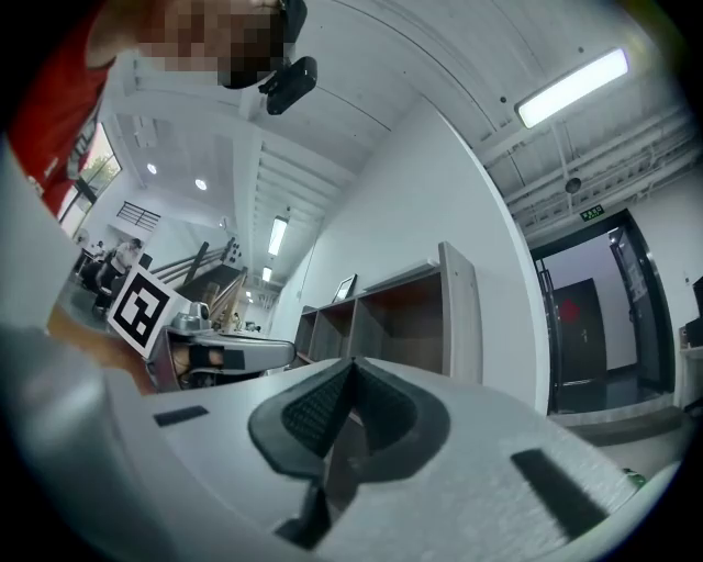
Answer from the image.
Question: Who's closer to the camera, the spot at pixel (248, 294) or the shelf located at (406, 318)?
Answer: The shelf located at (406, 318)

